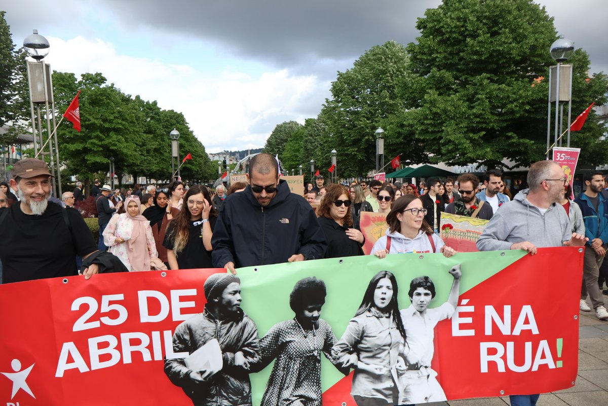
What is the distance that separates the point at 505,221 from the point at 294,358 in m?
1.98

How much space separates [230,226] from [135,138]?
161 ft

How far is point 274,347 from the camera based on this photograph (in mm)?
3326

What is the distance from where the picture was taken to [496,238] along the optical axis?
3.89 meters

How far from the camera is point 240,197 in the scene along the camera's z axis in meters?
3.77

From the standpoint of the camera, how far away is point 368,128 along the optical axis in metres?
41.1

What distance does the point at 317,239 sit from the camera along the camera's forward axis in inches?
149

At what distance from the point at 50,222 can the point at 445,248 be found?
300 cm

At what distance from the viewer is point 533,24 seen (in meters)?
26.9

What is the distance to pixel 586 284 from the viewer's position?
7.16 meters

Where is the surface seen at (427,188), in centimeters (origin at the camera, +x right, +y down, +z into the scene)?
(249, -29, 977)

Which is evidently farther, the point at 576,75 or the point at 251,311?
the point at 576,75

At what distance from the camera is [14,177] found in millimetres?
3779

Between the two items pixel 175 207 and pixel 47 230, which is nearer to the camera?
pixel 47 230

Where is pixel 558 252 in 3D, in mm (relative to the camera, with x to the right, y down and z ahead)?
(1901, 369, 3635)

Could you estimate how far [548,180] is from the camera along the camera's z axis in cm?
372

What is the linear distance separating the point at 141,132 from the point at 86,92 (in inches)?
527

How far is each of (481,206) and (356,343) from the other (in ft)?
16.0

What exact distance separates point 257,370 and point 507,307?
187 centimetres

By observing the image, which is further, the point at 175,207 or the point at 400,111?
the point at 400,111

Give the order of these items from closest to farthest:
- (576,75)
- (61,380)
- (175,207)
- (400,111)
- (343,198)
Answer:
(61,380) < (343,198) < (175,207) < (576,75) < (400,111)

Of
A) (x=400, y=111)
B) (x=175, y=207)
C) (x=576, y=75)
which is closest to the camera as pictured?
(x=175, y=207)

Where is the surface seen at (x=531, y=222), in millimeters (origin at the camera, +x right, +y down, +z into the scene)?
(1776, 152, 3805)
